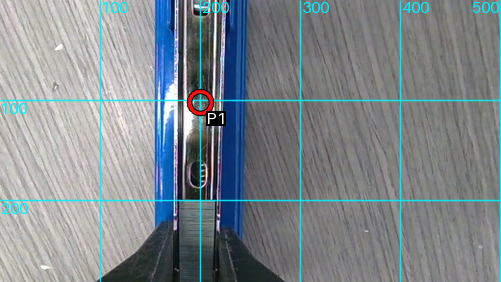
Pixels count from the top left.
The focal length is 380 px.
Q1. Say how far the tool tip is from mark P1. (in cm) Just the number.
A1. 5.3

